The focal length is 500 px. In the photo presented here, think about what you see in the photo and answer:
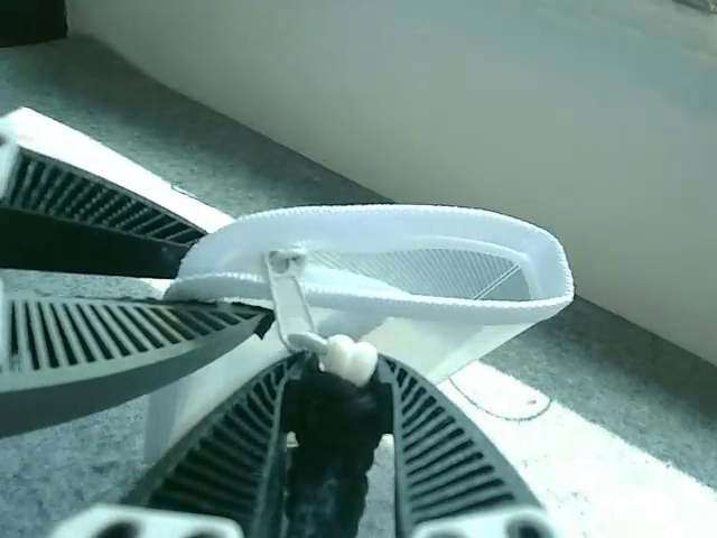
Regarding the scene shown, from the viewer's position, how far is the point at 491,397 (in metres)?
0.38

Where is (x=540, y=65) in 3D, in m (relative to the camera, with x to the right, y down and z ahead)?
(0.147, -0.178, 0.443)

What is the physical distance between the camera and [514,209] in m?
0.52

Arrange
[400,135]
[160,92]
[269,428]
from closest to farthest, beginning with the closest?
[269,428], [400,135], [160,92]

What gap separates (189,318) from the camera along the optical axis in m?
0.14

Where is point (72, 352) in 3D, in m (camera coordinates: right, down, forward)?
(-0.065, 0.018, 0.110)

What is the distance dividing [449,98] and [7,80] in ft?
1.59

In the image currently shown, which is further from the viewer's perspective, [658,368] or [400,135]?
[400,135]

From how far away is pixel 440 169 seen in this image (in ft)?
1.75

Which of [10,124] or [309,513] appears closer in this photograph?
[309,513]

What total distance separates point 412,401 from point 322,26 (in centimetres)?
49.7

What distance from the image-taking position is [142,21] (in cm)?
62.5

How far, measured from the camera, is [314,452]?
11.2 centimetres

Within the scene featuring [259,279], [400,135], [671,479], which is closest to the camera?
[259,279]

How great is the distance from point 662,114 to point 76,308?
1.491 feet

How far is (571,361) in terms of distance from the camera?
1.443ft

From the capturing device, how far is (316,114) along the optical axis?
57.0cm

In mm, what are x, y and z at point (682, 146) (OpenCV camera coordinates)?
(261, -104, 425)

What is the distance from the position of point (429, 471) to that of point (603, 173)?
17.50 inches

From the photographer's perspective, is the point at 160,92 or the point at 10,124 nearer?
the point at 10,124

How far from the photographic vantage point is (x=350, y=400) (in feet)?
0.37

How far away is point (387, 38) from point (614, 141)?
23.2 cm

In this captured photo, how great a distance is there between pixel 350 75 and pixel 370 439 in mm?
480
